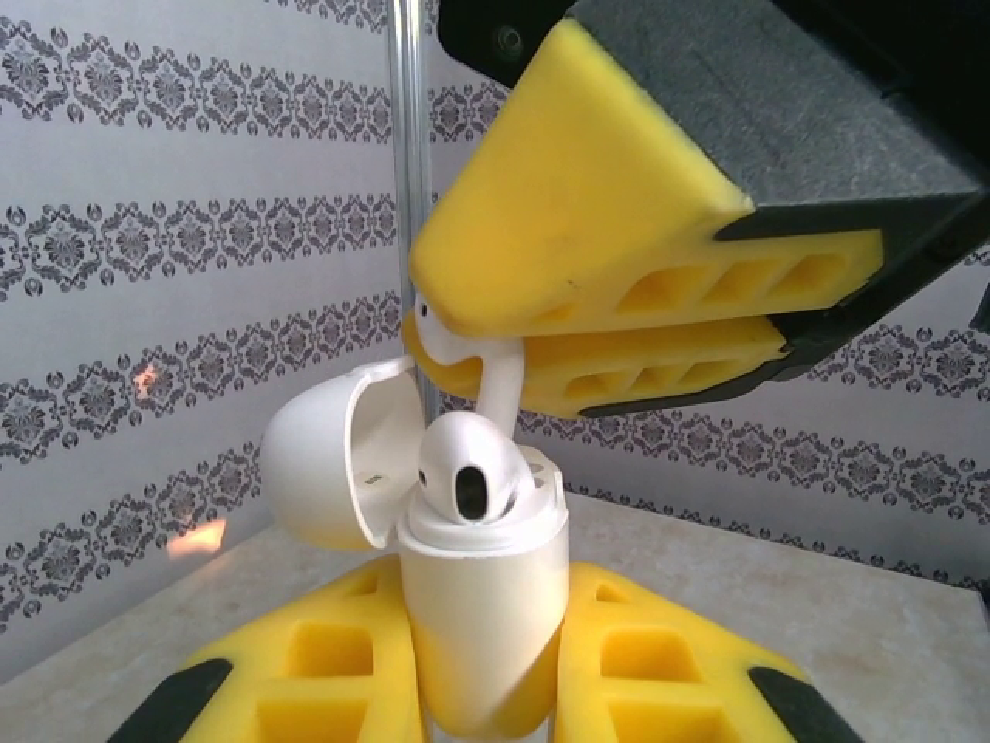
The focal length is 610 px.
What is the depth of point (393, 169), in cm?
84.9
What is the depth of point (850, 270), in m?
0.084
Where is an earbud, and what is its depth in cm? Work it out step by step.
Position in the image: (472, 468)
Edges: (430, 426), (505, 511)
Apparent size = sqrt((505 - 430)^2 + (511 - 426)^2) = 113 px
Actual size ≈ 1.3 cm
Depth = focal length * actual size / apparent size = 610 * 1.3 / 113 = 7.0 cm
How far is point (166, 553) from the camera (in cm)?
62.0
